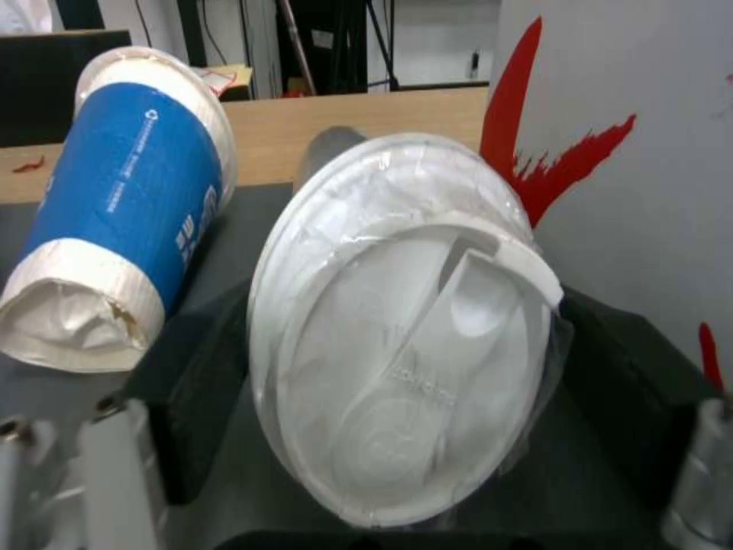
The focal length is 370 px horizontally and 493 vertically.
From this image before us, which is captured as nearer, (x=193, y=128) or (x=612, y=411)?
(x=612, y=411)

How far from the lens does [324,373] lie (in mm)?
98

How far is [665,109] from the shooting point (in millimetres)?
100

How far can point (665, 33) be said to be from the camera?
98mm

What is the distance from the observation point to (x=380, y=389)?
0.10 metres

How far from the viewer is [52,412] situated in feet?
0.53

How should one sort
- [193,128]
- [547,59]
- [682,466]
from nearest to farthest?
[682,466], [547,59], [193,128]

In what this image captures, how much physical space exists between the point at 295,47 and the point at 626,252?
2433 mm

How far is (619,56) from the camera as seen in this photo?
0.11 meters

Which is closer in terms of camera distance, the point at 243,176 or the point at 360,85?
the point at 243,176

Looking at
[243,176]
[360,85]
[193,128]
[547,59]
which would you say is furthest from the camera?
[360,85]

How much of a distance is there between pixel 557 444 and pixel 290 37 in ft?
8.06

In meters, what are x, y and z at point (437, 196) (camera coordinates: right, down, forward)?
(0.018, -0.016, 0.095)

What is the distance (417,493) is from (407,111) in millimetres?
391

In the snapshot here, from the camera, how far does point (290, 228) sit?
0.10 m

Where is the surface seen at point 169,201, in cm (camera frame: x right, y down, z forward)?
(-10.3, -3.0, 19.2)

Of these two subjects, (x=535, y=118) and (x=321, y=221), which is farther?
(x=535, y=118)

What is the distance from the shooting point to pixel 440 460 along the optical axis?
0.11 meters

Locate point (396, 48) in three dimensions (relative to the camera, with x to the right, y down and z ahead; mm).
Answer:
(179, -1067, 2288)

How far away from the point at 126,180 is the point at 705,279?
0.22m

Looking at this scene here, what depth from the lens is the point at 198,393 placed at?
87 mm

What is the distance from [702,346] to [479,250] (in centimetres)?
6.3

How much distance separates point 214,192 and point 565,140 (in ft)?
0.64
